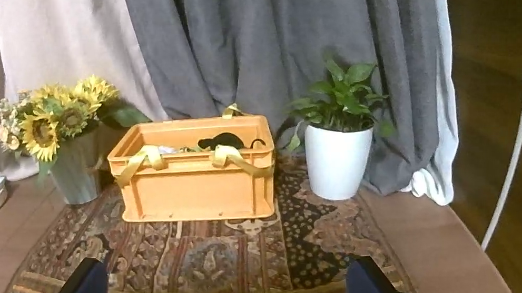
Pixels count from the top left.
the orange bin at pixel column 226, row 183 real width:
0.283 m.
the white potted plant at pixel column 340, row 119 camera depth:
0.591 m.
